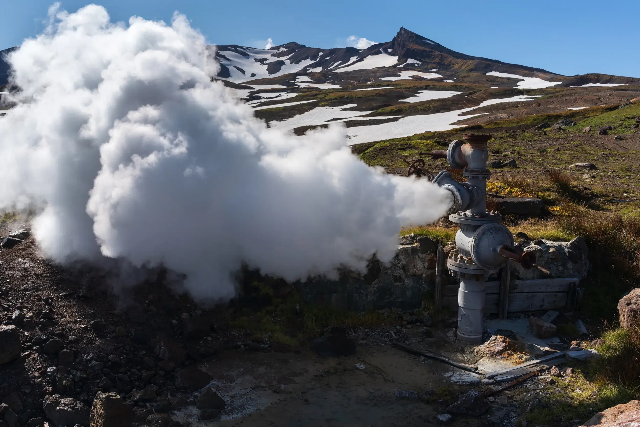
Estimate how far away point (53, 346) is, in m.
5.988
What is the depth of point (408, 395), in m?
6.016
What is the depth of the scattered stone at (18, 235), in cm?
837.1
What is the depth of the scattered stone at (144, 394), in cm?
567.6
